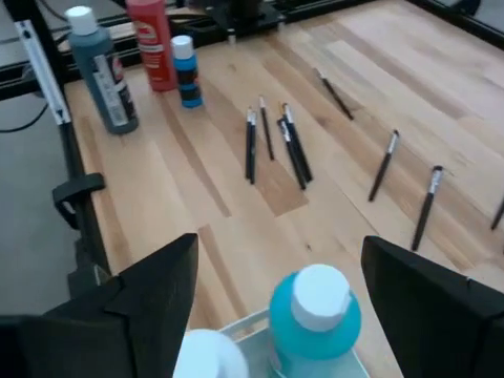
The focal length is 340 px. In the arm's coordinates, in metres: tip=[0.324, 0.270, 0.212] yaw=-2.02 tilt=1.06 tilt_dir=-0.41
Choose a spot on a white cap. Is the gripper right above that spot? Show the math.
White cap: at (315, 313)
Where the gripper would land: (280, 334)
Gap right in the image ≈ 0.015 m
Gap up in the image ≈ 0.001 m
Image right, in the arm's axes = (cos(yaw), sin(yaw)) = (cos(-2.02), sin(-2.02)) = (-0.434, -0.901)
Image up, in the arm's axes = (-sin(yaw), cos(yaw)) = (0.901, -0.434)
Move = gap right × image right + gap up × image up = 0.015 × (-0.434, -0.901) + 0.001 × (0.901, -0.434) = (-0.006, -0.014) m
New position = tip + move = (0.324, 0.270) + (-0.006, -0.014) = (0.318, 0.256) m
Distance to move = √((-0.006)² + (-0.014)²) = 0.015 m
Lined up (within 0.02 m)? 0.015 < 0.02, so yes
